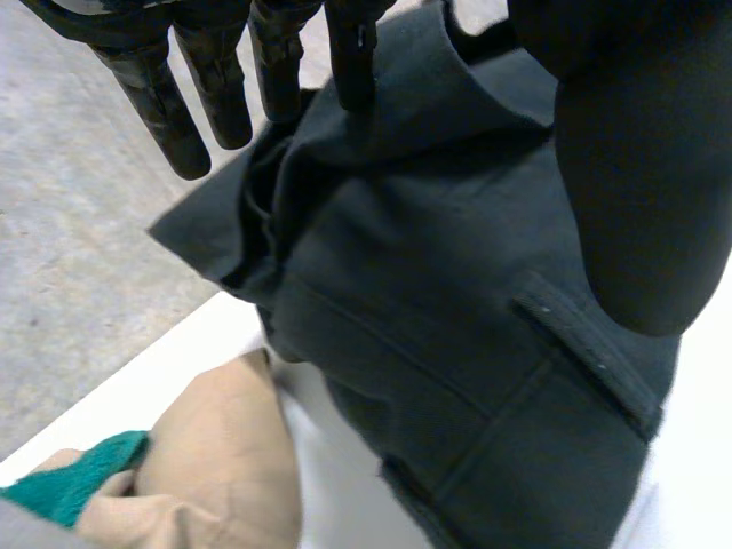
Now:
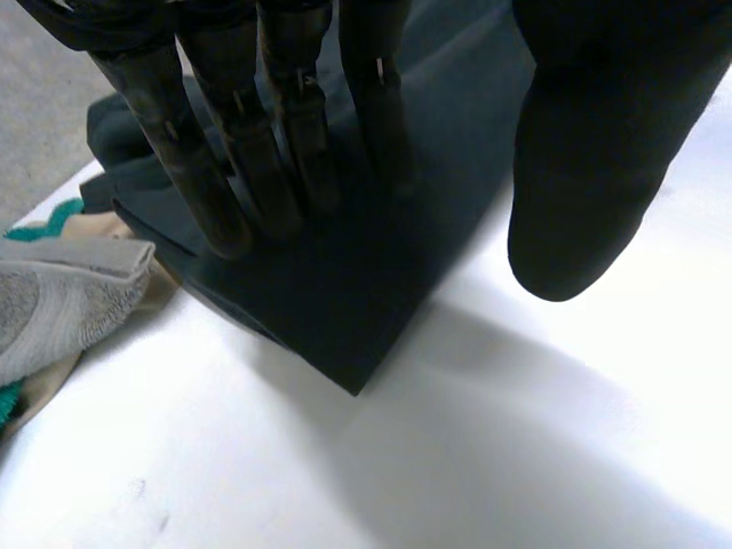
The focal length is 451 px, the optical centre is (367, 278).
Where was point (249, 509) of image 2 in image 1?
out of view
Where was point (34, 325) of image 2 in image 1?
out of view
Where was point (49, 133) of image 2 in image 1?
[111, 315]
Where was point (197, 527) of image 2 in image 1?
out of view
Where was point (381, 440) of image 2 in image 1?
out of view
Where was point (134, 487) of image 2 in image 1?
out of view
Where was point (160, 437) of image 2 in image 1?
out of view
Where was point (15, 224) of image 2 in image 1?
[54, 421]
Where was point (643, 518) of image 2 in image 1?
out of view
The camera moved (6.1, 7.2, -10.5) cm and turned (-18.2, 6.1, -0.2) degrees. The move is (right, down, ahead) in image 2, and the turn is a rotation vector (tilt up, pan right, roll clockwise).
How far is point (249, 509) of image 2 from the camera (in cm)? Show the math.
Same point in image 1: out of view, so can't triangulate
Depth ≈ 15.7 cm
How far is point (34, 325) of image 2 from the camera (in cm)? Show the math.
Same point in image 1: out of view, so can't triangulate
Depth ≈ 24.7 cm
